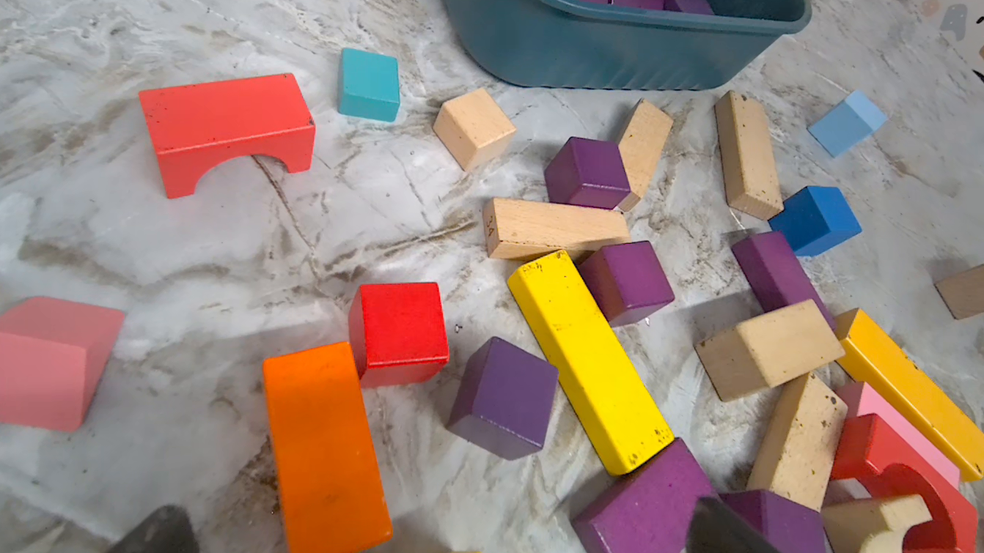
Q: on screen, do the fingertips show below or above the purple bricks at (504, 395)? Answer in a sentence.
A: In the picture, the fingertips are below the purple bricks at (504, 395).
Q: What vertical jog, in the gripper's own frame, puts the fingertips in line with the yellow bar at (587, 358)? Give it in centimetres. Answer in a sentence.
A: The TCP, moving up or down in the tool frame to center on the yellow bar at (587, 358), needs to go 4.7 centimetres down.
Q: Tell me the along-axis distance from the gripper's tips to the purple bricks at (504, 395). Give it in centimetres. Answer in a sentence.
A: Depth-wise, along the approach, the purple bricks at (504, 395) lies in front of the fingers by 7.5 centimetres.
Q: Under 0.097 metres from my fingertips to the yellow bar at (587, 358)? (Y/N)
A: N
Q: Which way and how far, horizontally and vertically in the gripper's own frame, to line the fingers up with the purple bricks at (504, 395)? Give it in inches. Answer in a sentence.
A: The alignment correction needed for the purple bricks at (504, 395) in the gripper frame is 0.9 inches to the right and 1.6 inches down.
